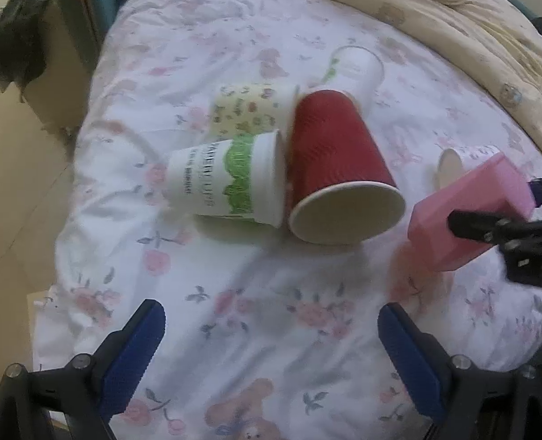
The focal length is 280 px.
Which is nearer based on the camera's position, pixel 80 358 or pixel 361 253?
pixel 80 358

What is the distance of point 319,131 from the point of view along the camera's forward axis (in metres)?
0.196

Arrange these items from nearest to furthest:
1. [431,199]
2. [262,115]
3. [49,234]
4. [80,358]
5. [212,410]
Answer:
1. [80,358]
2. [212,410]
3. [431,199]
4. [262,115]
5. [49,234]

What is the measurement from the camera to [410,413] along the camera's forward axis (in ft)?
0.500

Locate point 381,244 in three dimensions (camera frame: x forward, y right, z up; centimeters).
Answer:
(23.1, 9.8, -2.1)

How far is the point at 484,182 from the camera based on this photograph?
0.436ft

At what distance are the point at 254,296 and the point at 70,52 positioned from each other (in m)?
0.760

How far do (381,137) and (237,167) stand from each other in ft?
0.654

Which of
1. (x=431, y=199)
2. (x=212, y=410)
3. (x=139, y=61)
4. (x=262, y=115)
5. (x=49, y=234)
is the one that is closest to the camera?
(x=212, y=410)

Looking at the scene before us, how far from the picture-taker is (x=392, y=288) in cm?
21.1

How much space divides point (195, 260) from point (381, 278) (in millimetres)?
151

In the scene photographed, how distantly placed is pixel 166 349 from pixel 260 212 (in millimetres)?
111

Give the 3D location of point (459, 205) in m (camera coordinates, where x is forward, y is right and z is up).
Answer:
(0.154, 0.127, 0.011)

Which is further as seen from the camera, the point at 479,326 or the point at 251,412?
the point at 479,326

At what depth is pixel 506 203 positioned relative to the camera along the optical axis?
0.118 metres

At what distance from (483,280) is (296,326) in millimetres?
198

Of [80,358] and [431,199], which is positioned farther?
[431,199]

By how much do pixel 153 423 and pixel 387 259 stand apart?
22.6cm

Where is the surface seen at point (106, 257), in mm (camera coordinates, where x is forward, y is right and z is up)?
(173, -120, -26)

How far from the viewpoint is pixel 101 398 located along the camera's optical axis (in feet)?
0.177

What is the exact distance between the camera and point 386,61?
1.215 ft

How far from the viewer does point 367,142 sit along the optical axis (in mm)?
190

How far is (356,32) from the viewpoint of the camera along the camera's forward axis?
40.4 centimetres
